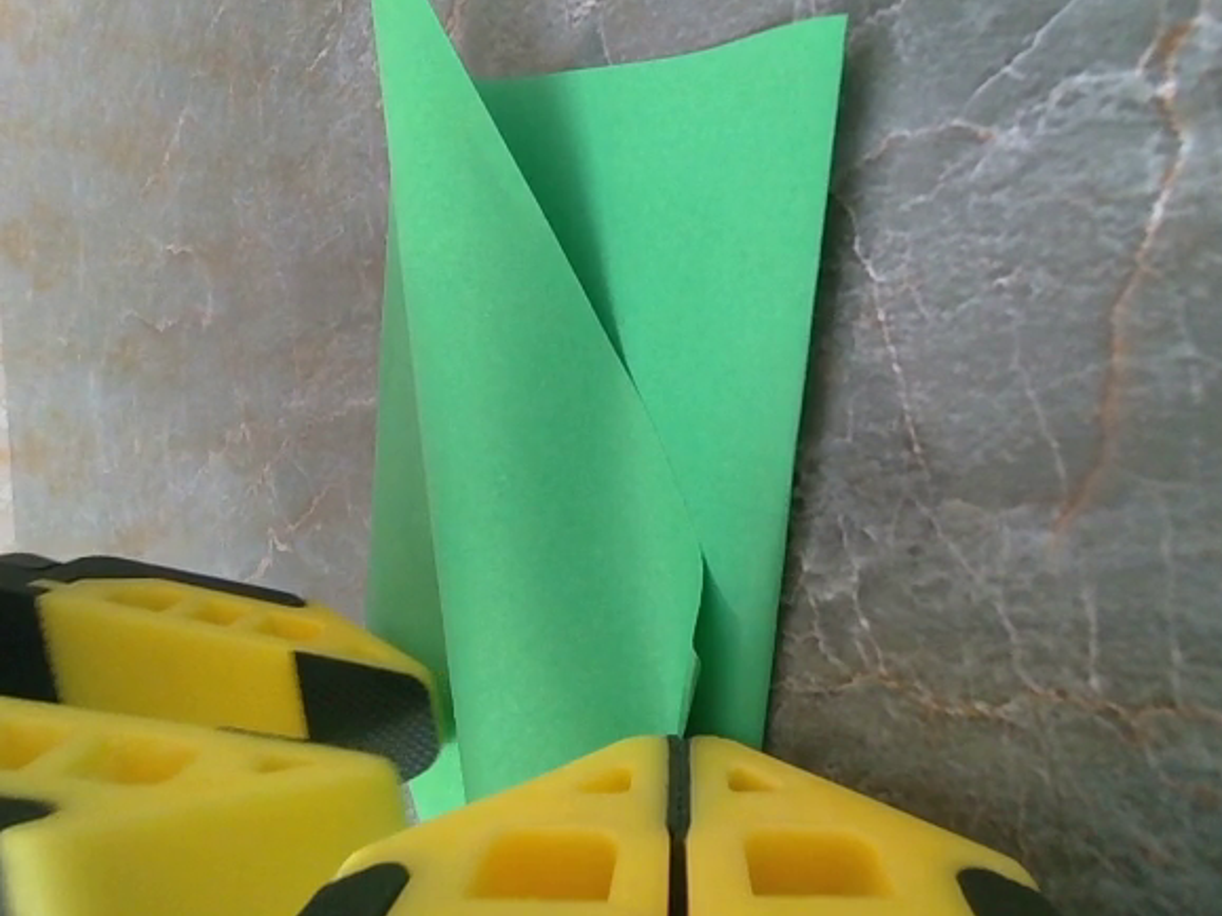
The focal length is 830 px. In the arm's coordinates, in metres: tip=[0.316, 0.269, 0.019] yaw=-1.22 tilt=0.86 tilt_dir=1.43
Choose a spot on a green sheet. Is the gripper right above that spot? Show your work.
Green sheet: at (606, 229)
Spot straight below the gripper: (711, 765)
Error right in the image ≈ -0.012 m
Error up in the image ≈ 0.063 m
Image right, in the arm's axes = (cos(yaw), sin(yaw)) = (cos(-1.22), sin(-1.22)) = (0.344, -0.939)
Image up, in the arm's axes = (-sin(yaw), cos(yaw)) = (0.939, 0.344)
Move = error right × image right + error up × image up = -0.012 × (0.344, -0.939) + 0.063 × (0.939, 0.344) = (0.055, 0.033) m
Target = tip + move = (0.316, 0.269) + (0.055, 0.033) = (0.371, 0.302) m
Length of the move = √(0.055² + 0.033²) = 0.064 m
Lined up (within 0.02 m)? 0.064 ≥ 0.02, so no
